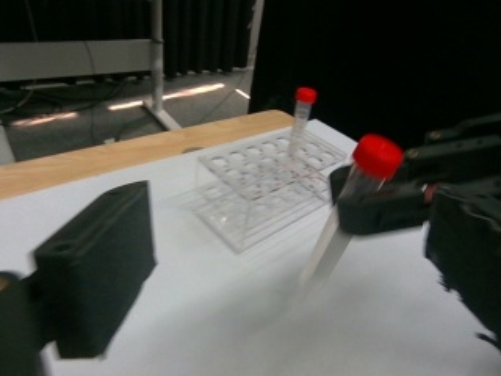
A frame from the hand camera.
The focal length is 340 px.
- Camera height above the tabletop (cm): 25.8
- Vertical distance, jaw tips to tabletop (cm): 18.7
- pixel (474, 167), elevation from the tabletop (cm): 17.6
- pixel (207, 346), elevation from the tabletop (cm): 0.0
